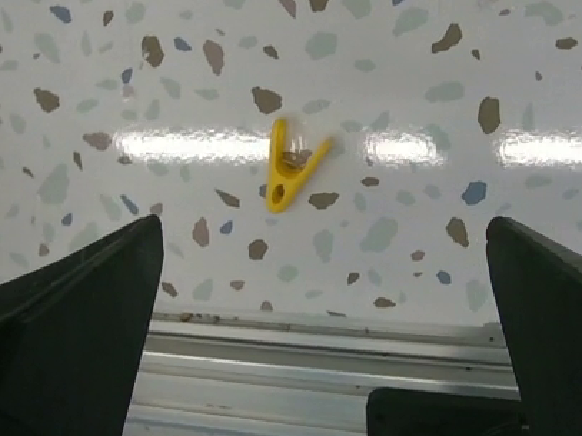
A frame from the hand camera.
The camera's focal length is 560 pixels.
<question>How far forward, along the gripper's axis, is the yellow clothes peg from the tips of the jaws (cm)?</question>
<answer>Roughly 12.3 centimeters.</answer>
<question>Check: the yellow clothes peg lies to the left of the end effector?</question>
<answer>yes</answer>
